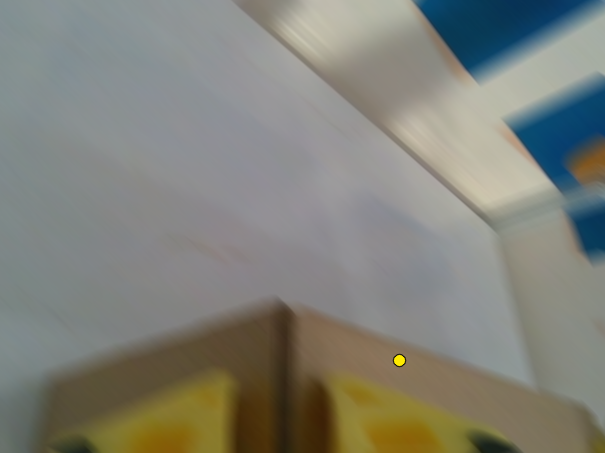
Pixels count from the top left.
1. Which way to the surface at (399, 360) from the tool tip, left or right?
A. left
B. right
B. right
